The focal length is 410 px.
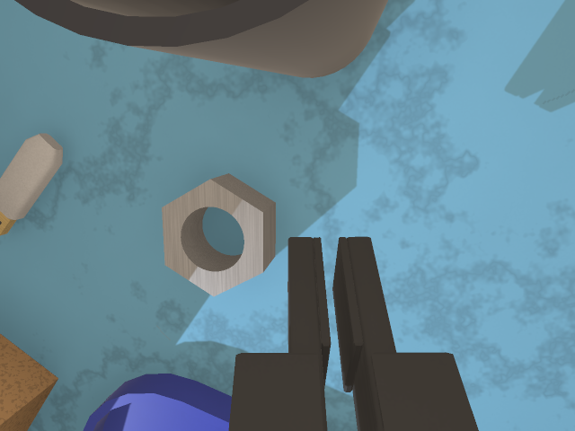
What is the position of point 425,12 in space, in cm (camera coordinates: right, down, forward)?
(4.7, -6.9, 13.9)

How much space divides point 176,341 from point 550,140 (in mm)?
169

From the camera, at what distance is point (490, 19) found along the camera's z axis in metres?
0.136

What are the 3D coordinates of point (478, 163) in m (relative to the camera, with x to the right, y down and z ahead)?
(0.068, -0.018, 0.145)

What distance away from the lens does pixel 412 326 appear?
162 millimetres

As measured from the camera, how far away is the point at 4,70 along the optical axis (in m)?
0.174

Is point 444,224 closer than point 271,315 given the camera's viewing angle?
Yes

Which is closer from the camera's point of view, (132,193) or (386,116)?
(386,116)

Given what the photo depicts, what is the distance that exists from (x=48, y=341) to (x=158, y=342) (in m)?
0.059

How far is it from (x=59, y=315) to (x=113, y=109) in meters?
0.102

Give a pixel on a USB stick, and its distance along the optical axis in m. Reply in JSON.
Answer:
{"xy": [27, 178], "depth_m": 0.172}

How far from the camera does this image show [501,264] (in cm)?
15.1

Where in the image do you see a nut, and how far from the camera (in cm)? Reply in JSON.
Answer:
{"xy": [195, 246], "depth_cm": 16.1}

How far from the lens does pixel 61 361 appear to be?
0.656 ft

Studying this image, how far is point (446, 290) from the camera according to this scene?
0.157m

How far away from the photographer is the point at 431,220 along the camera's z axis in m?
0.152

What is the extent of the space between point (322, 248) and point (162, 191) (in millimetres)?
71

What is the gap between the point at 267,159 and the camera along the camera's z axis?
160mm

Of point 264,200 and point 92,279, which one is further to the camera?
point 92,279
